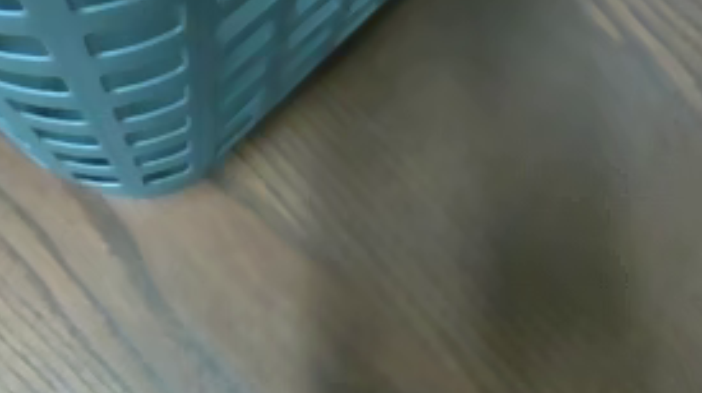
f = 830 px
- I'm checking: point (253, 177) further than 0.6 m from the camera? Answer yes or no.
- No.
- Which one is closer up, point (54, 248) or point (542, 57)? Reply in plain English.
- Point (54, 248) is closer to the camera.
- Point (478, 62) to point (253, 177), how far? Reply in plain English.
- 0.119 m
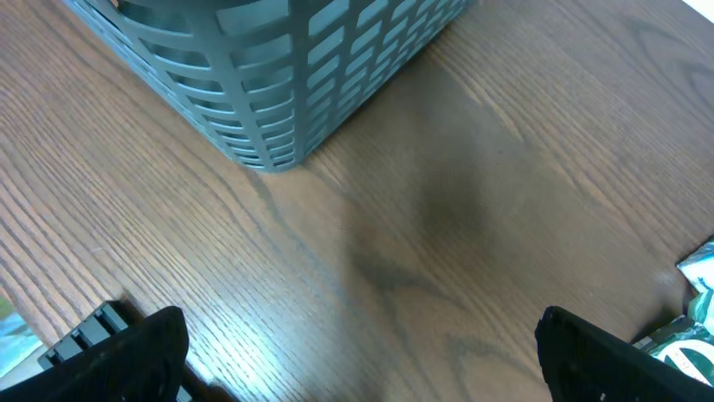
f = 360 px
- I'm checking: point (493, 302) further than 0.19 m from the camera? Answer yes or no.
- Yes.
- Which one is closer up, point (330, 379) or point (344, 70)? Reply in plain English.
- Point (344, 70) is closer to the camera.
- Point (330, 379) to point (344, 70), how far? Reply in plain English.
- 0.246 m
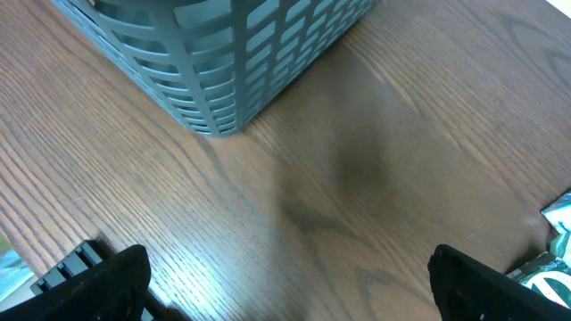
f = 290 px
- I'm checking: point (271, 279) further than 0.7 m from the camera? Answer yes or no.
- No.
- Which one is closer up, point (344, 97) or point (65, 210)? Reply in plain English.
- Point (65, 210) is closer to the camera.
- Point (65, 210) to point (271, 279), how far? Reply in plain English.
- 0.234 m
